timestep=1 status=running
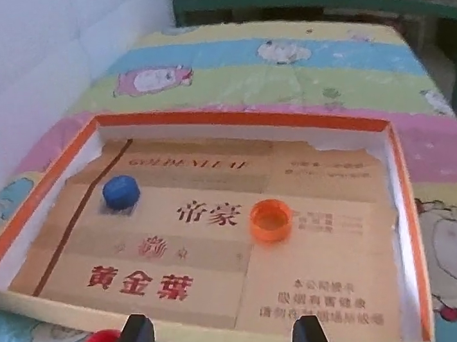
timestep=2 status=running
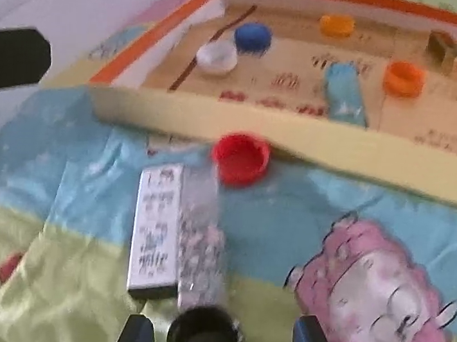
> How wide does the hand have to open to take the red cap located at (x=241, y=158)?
3.1 cm.
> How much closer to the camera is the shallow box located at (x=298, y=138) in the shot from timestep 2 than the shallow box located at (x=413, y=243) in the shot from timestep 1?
3.1 cm.
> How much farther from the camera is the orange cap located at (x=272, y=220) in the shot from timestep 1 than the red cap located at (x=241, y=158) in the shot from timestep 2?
7.0 cm.
